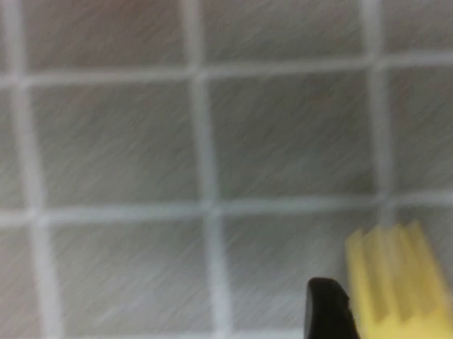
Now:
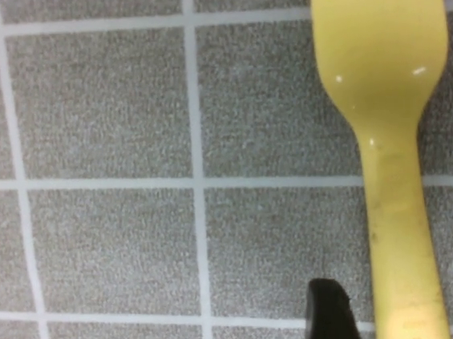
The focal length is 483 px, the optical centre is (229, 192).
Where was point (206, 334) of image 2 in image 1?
out of view
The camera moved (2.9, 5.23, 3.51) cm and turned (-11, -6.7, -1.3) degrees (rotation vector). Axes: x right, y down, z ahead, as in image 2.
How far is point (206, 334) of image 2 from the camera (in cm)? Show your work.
Match in image 1: out of view, so can't triangulate
Estimated depth: about 14.8 cm
